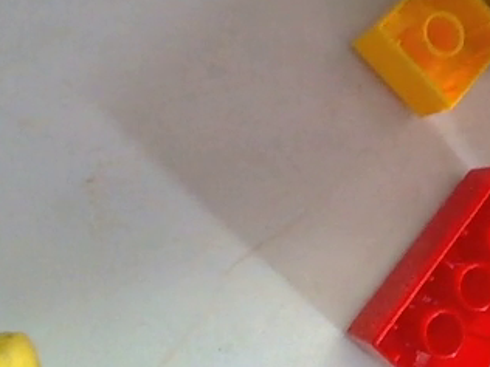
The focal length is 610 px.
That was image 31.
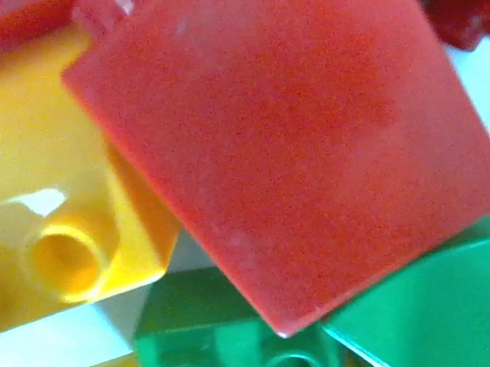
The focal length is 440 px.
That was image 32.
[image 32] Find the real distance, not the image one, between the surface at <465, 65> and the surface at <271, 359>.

Approximately 5.7 cm

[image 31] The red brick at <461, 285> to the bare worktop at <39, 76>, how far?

Approximately 12.6 cm

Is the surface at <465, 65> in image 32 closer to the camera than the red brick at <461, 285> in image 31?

Yes

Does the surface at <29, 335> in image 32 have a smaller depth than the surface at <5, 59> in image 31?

Yes

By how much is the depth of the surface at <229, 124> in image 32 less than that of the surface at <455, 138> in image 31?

14.5 cm

